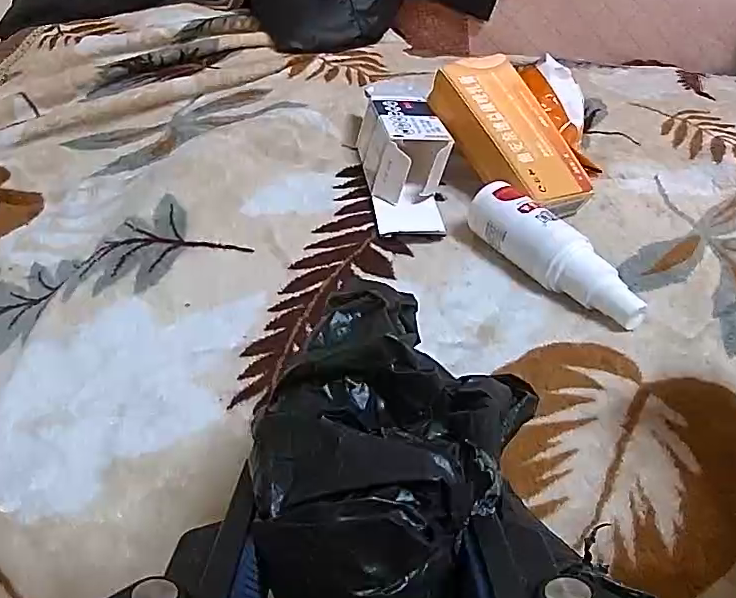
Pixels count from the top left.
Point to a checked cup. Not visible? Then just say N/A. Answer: N/A
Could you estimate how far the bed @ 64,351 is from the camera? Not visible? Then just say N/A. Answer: 220 mm.
